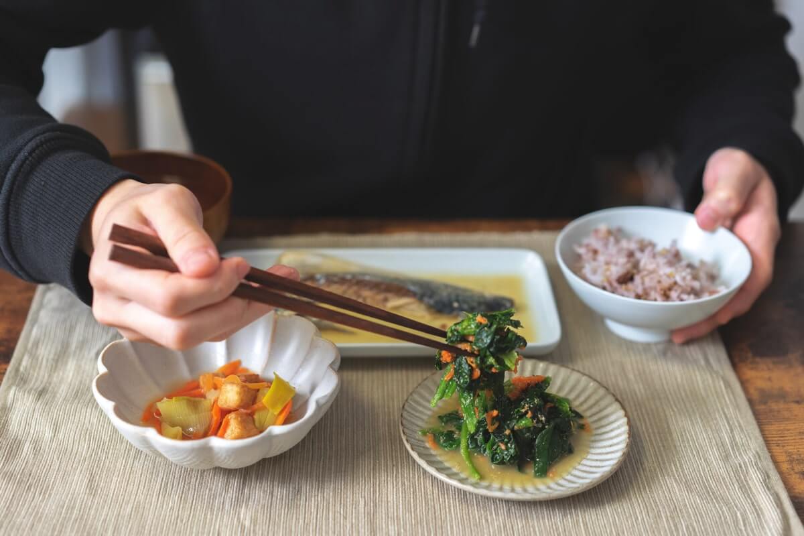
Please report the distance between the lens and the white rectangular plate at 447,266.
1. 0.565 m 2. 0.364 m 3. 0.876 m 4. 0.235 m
3
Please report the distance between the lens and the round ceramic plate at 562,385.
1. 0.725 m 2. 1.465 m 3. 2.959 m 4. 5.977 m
1
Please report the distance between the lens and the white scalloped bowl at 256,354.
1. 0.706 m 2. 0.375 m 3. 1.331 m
1
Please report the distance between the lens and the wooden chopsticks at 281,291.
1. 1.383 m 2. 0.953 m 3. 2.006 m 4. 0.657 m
4
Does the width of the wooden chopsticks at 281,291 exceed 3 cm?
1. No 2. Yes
1
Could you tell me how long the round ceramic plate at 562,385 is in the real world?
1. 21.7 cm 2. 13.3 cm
2
